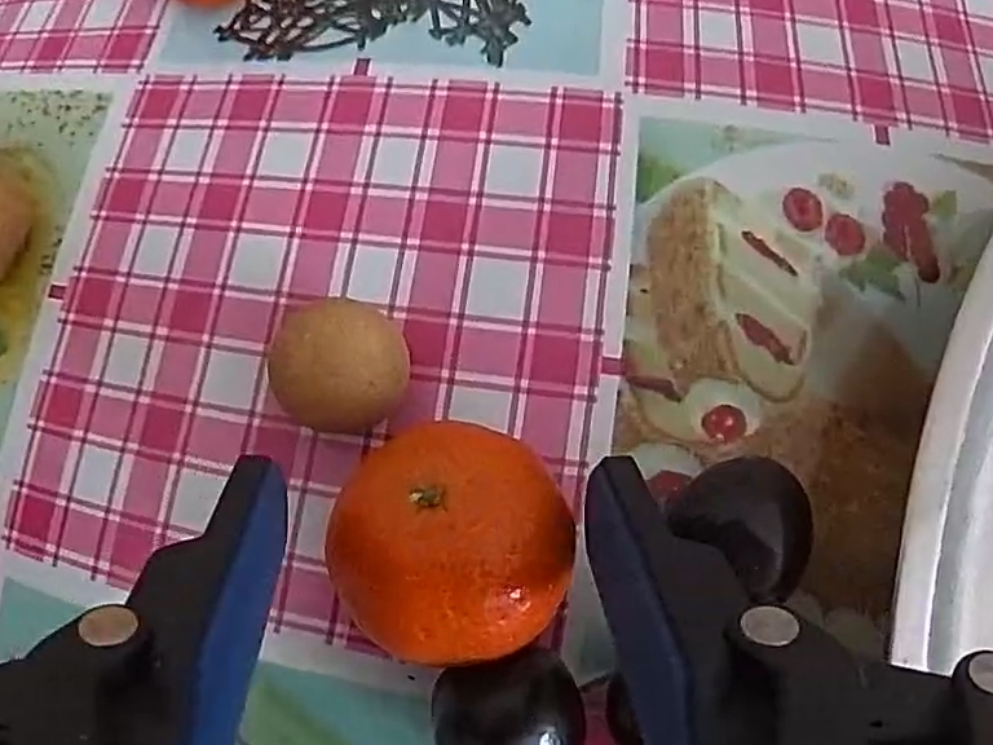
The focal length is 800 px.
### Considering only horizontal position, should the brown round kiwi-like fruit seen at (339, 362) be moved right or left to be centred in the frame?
right

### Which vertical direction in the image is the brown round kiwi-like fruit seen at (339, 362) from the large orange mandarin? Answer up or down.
up

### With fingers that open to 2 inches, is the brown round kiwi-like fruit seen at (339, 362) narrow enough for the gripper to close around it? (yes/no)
yes

